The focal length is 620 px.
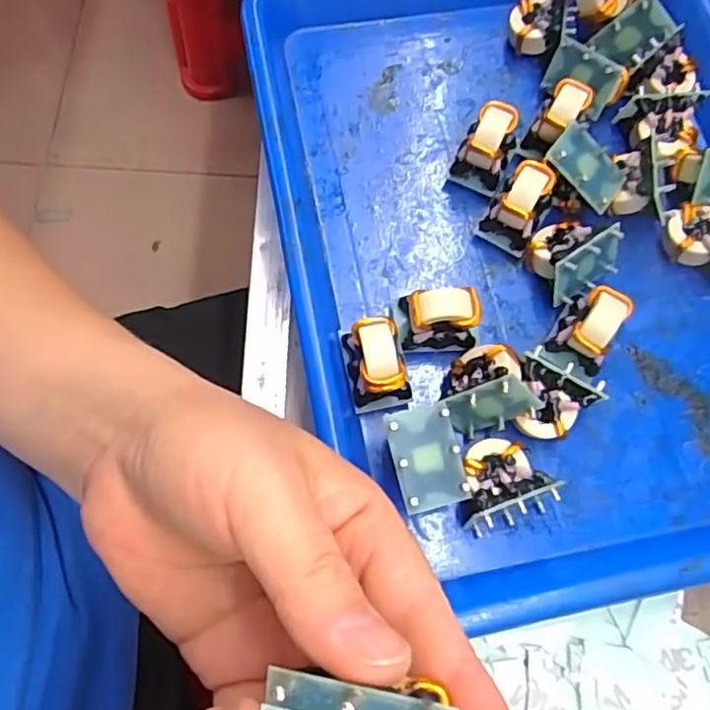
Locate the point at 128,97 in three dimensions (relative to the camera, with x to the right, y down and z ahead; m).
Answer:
(-0.420, -0.479, 1.146)

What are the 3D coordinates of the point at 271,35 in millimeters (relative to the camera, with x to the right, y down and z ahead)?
(-46, -175, 339)

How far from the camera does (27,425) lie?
0.201 m

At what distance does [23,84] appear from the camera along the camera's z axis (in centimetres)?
142.8

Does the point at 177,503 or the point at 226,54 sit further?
the point at 226,54

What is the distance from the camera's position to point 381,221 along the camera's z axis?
0.310 meters

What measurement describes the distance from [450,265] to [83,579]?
0.234m

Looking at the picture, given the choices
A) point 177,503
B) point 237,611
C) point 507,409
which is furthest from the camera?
point 507,409

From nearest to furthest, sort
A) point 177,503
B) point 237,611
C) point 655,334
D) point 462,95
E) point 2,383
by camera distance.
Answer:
1. point 177,503
2. point 237,611
3. point 2,383
4. point 655,334
5. point 462,95

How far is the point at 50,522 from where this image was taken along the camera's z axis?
294 millimetres

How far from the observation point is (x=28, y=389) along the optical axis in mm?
202

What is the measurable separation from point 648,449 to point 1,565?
0.916 feet

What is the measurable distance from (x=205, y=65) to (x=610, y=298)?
1065mm

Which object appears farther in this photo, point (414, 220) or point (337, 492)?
point (414, 220)

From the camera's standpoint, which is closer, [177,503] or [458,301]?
[177,503]

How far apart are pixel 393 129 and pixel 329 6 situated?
8.0 cm

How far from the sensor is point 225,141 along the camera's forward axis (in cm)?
115.1

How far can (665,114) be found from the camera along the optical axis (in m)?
0.309

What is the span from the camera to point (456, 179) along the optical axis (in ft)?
1.026

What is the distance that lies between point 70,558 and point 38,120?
148.8 centimetres

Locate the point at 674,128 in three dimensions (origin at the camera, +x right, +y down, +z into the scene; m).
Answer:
(0.160, -0.114, 0.310)

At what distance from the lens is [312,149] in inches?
12.60

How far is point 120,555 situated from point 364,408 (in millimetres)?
124
